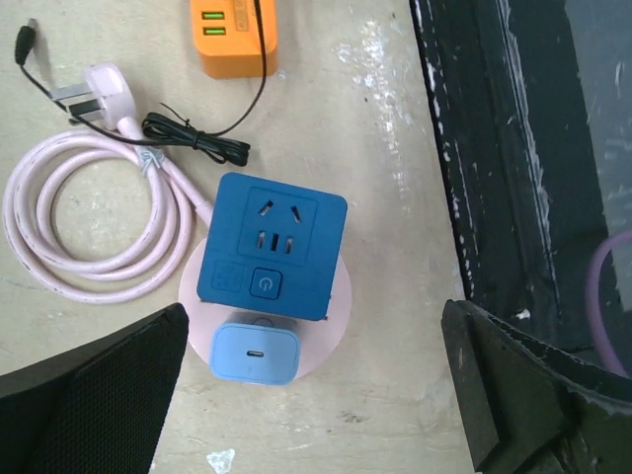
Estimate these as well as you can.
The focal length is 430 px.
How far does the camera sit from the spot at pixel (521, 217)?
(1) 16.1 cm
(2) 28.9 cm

2

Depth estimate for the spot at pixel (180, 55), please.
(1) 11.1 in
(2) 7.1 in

1

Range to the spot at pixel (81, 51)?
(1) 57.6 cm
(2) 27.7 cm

2

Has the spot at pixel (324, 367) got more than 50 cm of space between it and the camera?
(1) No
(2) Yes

1

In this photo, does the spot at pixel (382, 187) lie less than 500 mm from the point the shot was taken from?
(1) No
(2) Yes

2

